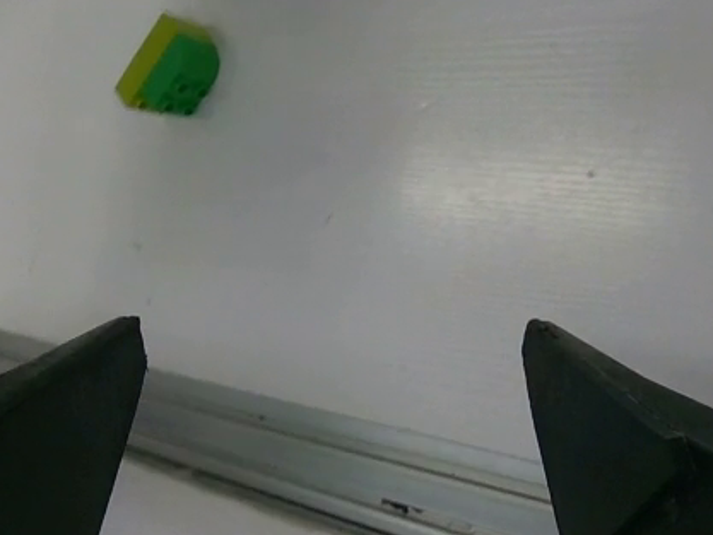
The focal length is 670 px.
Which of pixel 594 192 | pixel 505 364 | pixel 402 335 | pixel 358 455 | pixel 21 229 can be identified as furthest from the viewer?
pixel 21 229

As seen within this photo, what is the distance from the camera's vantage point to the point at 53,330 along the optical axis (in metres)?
0.533

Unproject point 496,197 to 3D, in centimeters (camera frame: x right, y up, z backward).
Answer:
(6.8, 3.4, -32.3)

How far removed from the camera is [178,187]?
444mm

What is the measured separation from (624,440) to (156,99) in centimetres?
37.8

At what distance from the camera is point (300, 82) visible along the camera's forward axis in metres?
0.387

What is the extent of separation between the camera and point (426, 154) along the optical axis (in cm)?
34.3

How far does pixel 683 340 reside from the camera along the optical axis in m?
0.280

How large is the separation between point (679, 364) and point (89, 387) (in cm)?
24.5

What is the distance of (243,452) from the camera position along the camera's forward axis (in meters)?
0.423

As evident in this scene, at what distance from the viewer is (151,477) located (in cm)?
45.9

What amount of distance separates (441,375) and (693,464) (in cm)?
26.9

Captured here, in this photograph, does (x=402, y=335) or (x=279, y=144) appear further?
(x=279, y=144)

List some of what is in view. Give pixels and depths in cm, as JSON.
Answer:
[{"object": "metal rail", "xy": [359, 462], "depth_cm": 37.8}]

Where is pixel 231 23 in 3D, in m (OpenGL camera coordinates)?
(-0.078, 0.153, -0.415)

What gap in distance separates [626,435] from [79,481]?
0.297 feet

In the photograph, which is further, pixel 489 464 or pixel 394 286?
pixel 394 286

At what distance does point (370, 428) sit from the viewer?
0.371 meters
